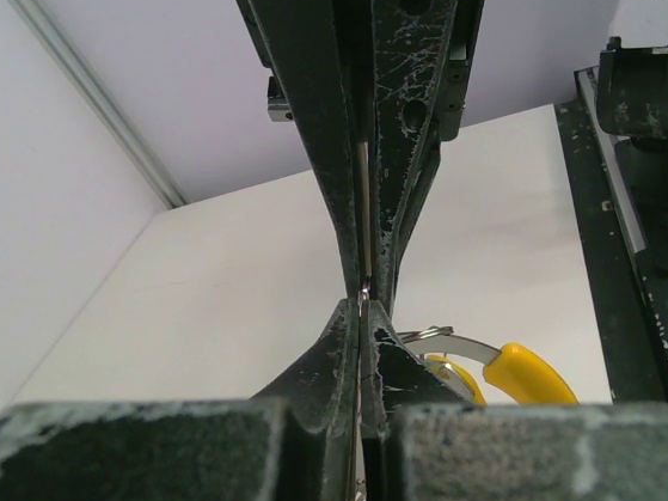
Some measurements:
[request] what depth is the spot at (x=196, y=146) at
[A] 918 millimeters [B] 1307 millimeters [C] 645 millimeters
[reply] [A] 918 millimeters
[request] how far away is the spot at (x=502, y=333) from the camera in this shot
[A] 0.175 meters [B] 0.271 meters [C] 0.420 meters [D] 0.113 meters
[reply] [C] 0.420 meters
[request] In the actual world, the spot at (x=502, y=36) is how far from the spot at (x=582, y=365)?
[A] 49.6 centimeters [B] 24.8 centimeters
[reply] [A] 49.6 centimeters
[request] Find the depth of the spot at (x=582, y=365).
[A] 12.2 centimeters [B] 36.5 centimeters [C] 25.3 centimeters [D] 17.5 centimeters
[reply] [B] 36.5 centimeters
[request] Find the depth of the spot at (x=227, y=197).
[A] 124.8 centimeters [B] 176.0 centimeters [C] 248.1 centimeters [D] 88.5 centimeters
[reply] [D] 88.5 centimeters
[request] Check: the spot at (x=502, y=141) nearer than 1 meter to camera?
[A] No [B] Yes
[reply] [B] Yes
